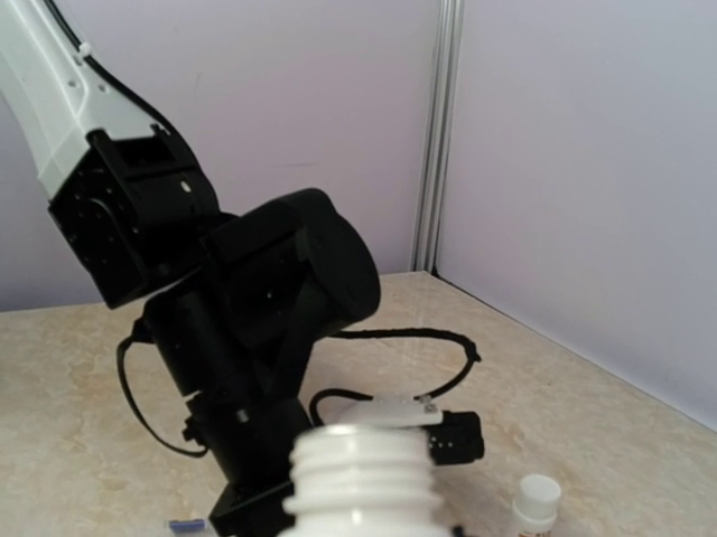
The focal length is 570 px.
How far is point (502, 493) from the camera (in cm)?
44.1
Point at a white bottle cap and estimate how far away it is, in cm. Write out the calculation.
Position in the image: (536, 500)
Edges: (518, 491), (558, 504)
Span in the image = sqrt((558 - 518)**2 + (504 - 491)**2) = 42 px
True span ~ 2.8 cm
Distance = focal length * true span / span in the image = 570 * 2.8 / 42 = 38.0 cm
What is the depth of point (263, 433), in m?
0.28
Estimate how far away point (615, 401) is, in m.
0.60
